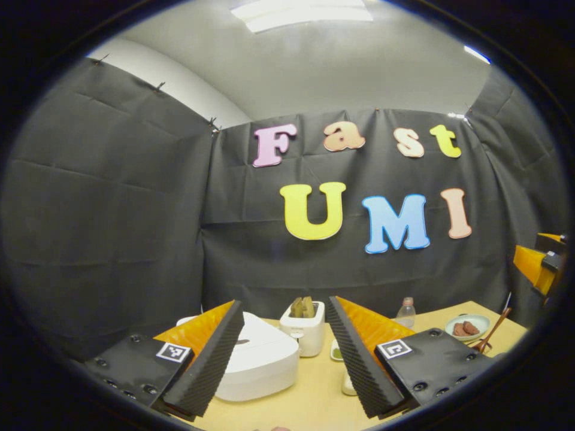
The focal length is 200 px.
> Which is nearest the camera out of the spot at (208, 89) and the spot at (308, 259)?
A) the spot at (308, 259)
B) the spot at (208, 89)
A
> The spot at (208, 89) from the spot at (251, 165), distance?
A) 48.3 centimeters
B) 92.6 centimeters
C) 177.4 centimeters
C
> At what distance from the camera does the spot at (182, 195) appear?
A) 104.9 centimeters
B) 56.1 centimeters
A
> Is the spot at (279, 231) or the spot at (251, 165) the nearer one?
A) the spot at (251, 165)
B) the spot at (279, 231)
B
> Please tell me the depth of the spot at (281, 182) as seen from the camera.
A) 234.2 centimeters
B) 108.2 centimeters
B
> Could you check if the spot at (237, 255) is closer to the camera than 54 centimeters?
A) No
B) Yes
A
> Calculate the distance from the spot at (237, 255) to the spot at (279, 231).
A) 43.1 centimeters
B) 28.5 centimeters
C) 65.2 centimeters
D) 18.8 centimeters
B
